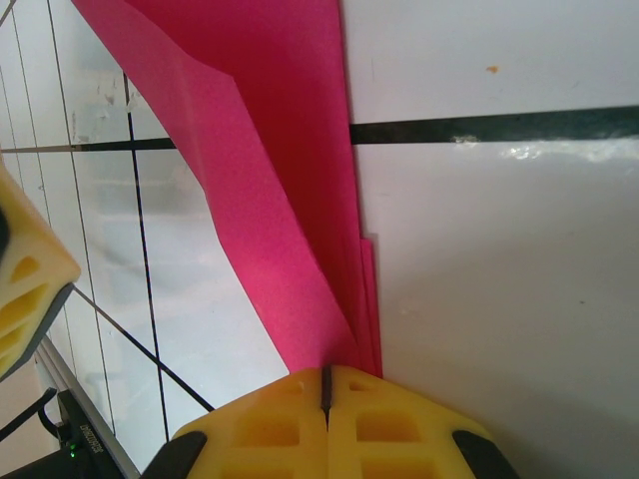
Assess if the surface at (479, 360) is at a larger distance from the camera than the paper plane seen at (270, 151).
No
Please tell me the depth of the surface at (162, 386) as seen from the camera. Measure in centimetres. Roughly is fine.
19
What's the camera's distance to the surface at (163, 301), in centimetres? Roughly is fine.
17
